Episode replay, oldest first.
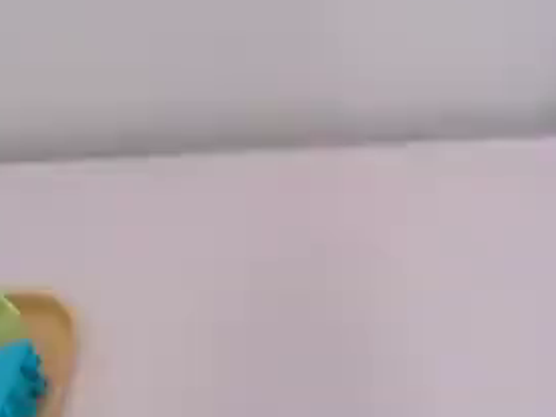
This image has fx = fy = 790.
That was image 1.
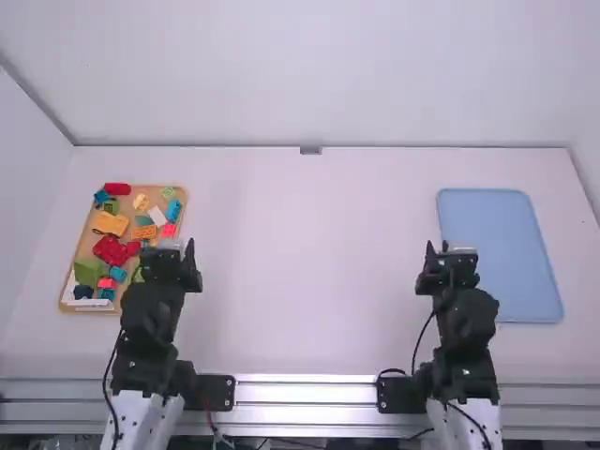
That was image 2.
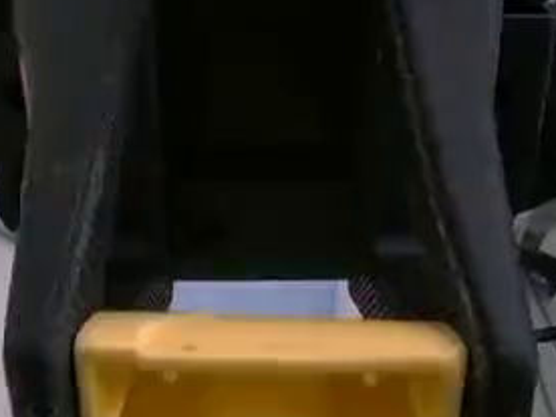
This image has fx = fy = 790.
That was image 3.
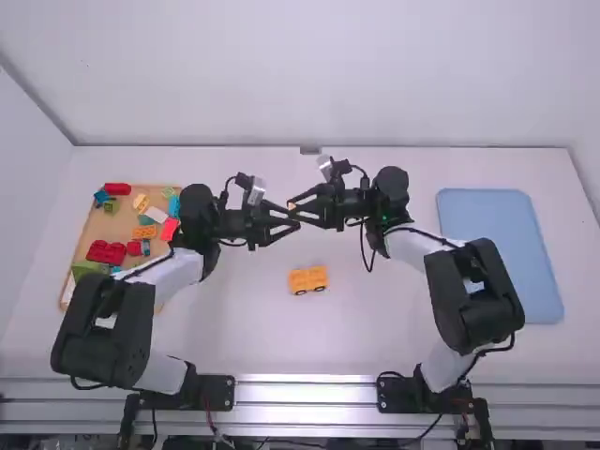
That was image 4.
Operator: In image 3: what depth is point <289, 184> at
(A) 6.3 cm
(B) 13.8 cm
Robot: B
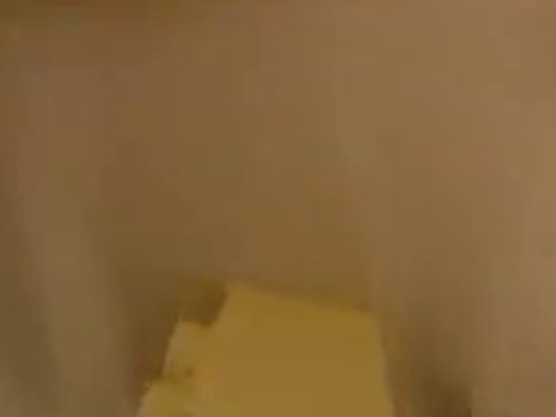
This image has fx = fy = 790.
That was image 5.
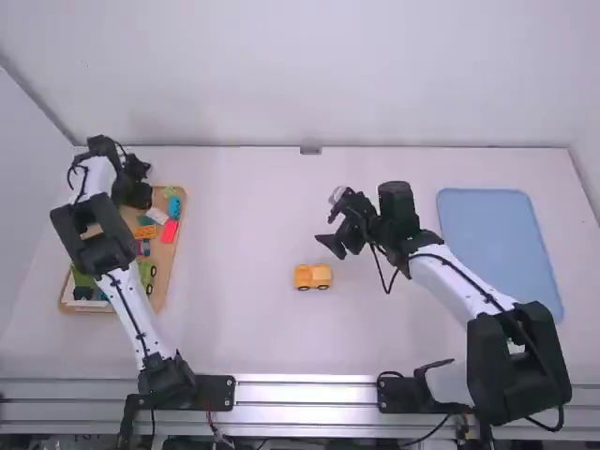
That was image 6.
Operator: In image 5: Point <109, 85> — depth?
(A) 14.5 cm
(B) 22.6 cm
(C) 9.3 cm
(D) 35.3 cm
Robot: C
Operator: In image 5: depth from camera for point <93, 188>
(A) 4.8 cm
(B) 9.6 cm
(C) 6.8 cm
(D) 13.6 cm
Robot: B
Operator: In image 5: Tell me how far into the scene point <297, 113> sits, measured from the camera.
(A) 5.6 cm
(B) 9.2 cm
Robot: B
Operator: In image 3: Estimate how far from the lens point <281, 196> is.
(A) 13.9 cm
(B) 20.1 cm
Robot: A
